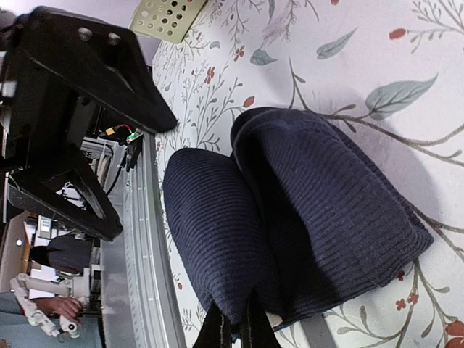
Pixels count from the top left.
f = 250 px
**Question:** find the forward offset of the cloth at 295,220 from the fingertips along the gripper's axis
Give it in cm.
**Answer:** Roughly 1.4 cm.

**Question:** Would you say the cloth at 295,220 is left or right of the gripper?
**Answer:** Right, no doubt.

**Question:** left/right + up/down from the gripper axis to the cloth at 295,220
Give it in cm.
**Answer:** It's 2.3 cm right and 3.0 cm up in the gripper's frame.

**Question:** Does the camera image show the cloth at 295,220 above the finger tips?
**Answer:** Yes.

